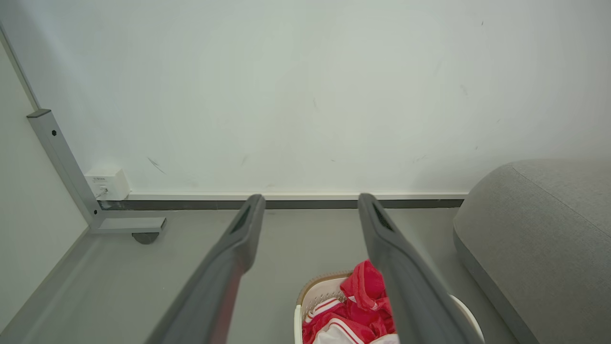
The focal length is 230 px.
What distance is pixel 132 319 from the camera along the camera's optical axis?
1.621 ft

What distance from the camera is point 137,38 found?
519 mm

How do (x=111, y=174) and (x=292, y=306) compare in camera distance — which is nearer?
(x=292, y=306)

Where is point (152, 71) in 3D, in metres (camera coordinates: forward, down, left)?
(0.560, -0.272, 0.379)

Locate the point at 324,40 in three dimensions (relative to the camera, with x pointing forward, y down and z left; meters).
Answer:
(0.557, -0.342, -0.045)

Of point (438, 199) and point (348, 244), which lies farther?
point (438, 199)

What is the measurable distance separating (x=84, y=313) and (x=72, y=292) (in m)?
0.080

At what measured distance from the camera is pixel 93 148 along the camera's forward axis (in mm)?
650

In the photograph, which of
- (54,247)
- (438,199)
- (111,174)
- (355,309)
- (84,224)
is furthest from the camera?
(438,199)

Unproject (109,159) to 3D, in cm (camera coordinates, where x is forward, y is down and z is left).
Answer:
(67.3, -6.6, 58.9)

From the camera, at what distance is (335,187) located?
806 mm

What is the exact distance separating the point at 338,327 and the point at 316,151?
18.77 inches

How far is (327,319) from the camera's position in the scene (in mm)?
424

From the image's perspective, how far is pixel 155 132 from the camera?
643 millimetres

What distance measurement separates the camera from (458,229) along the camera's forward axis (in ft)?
2.065

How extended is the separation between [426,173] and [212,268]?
0.864 meters

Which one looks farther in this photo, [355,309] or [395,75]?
[395,75]

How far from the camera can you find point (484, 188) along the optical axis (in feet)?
1.826

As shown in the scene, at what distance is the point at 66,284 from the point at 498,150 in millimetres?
1323

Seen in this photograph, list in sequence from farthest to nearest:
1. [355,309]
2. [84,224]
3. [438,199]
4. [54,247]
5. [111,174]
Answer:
[438,199] → [111,174] → [84,224] → [54,247] → [355,309]

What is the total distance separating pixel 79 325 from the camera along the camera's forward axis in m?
0.472

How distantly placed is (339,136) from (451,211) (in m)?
0.540

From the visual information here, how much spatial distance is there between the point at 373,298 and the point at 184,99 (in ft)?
2.141
